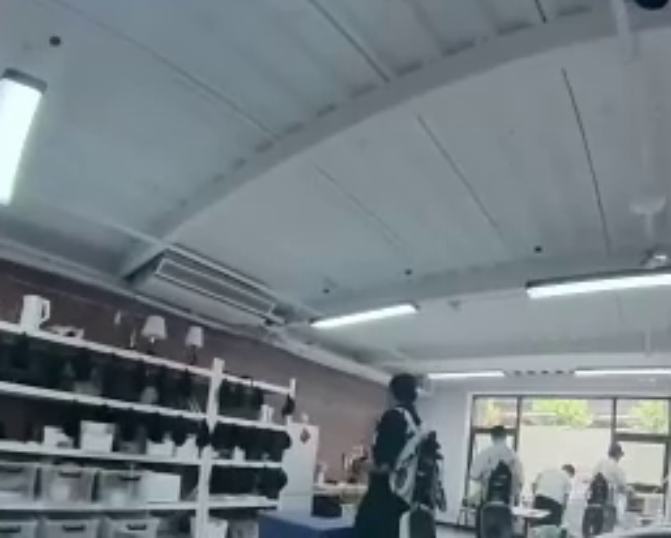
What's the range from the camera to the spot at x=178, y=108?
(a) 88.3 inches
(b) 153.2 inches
a
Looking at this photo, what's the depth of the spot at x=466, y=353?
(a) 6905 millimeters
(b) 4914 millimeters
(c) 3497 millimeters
b
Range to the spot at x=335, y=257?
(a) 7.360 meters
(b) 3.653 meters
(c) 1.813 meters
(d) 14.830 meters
b
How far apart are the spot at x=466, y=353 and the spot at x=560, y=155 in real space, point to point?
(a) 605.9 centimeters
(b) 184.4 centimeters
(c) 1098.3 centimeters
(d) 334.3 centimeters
d
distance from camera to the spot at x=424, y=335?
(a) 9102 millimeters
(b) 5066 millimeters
b
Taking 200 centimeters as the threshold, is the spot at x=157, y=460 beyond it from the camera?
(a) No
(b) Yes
b
